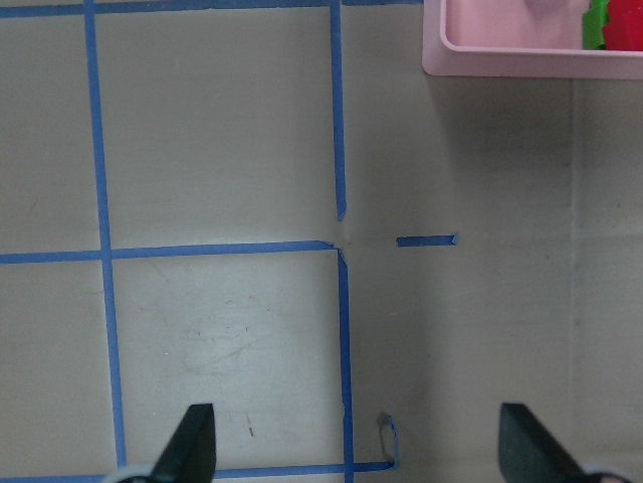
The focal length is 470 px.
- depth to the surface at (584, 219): 0.480 m
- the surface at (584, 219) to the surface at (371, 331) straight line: 0.248 m
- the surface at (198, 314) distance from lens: 0.481 m
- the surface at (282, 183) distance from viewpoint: 0.472 m
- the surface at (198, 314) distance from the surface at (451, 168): 0.299 m
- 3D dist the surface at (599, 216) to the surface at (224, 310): 0.398 m
